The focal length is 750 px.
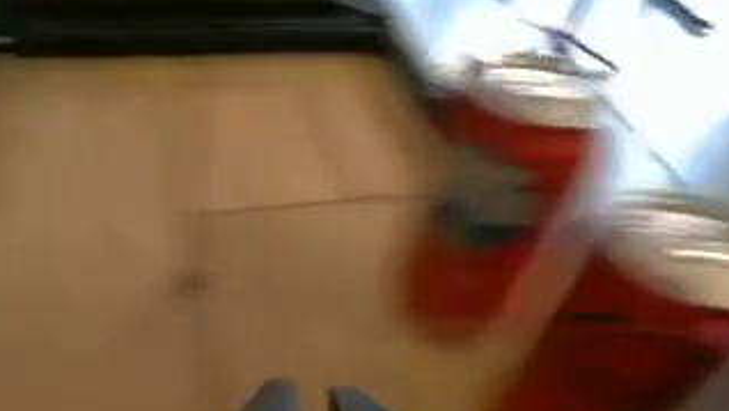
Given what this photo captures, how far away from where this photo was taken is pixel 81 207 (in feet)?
1.45

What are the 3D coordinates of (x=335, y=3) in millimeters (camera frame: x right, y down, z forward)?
(-28, -174, 671)

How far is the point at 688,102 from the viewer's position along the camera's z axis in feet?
8.54

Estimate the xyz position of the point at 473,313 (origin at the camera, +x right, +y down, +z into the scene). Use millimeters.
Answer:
(48, 49, 342)

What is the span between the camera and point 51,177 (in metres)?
0.46

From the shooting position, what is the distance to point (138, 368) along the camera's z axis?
0.36m

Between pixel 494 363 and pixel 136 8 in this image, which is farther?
pixel 136 8

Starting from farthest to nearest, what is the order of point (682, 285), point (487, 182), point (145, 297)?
point (145, 297)
point (487, 182)
point (682, 285)

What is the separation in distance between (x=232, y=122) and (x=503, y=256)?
0.28 m

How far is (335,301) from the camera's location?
1.198 feet

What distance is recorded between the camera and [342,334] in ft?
1.15

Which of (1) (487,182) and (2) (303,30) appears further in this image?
(2) (303,30)

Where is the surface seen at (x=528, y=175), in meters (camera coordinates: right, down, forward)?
(0.060, -0.010, 0.292)

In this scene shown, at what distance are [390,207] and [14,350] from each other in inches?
8.56

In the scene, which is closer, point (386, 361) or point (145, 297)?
point (386, 361)

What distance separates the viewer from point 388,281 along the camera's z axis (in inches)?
15.10

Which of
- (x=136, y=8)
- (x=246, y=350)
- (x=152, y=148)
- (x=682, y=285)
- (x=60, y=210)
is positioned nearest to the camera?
(x=682, y=285)

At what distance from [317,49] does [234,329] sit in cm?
35.2

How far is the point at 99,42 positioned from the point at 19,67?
0.06 metres

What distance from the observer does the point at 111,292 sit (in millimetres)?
395

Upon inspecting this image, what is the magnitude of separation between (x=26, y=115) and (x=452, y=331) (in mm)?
333

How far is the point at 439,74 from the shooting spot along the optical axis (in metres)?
0.61

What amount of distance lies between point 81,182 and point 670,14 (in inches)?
119.20
